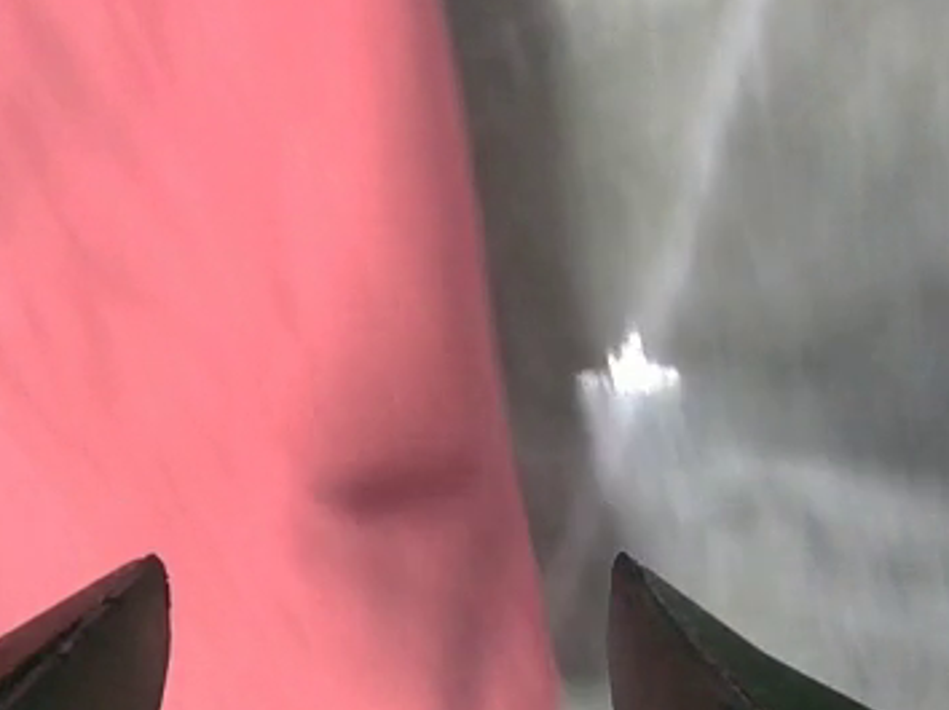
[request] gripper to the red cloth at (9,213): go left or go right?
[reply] left
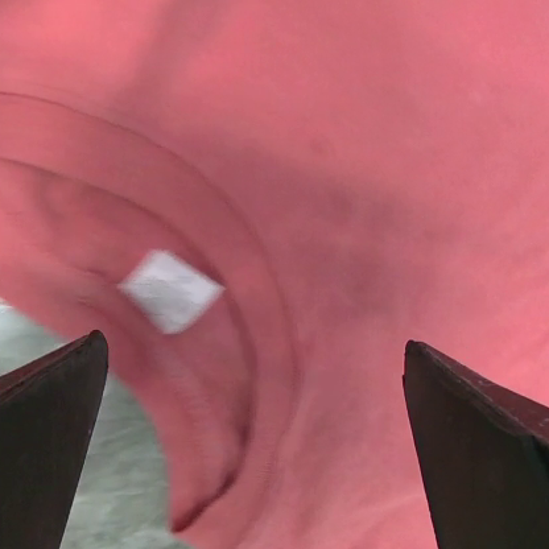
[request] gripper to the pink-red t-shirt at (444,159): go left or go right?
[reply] right
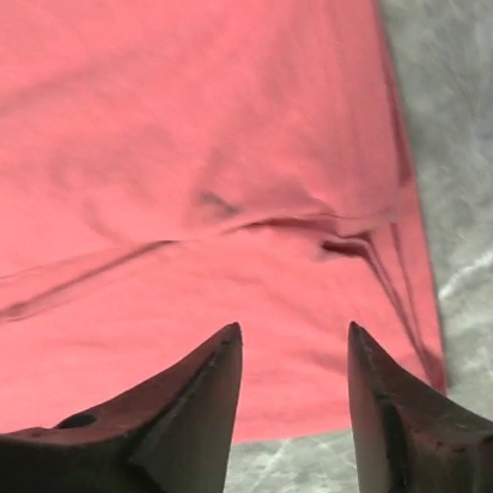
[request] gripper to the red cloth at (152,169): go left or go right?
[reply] left
